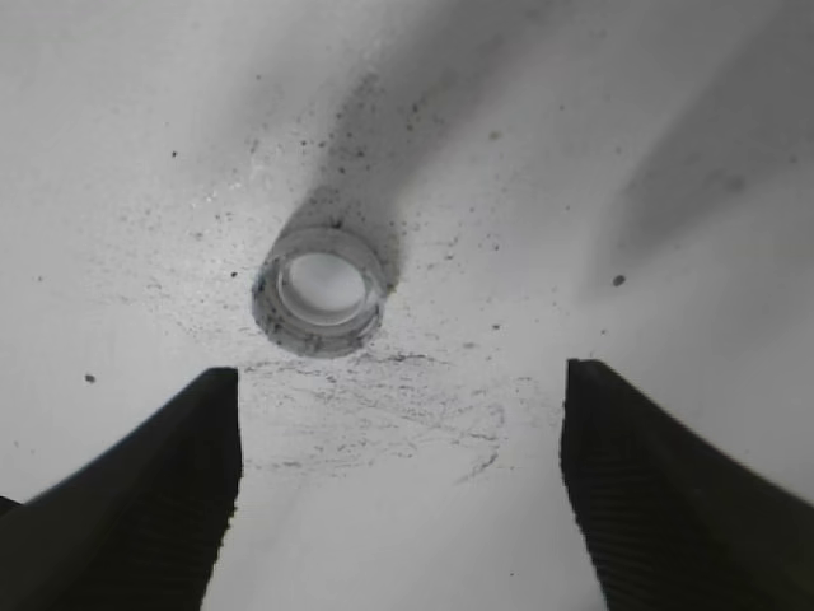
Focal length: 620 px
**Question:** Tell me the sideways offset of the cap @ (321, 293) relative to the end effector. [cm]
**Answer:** 1.9 cm left

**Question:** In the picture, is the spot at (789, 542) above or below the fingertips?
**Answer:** Below

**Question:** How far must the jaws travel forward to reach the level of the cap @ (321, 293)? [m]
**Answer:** About 0.034 m

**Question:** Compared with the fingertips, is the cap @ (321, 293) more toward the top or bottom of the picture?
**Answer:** Top

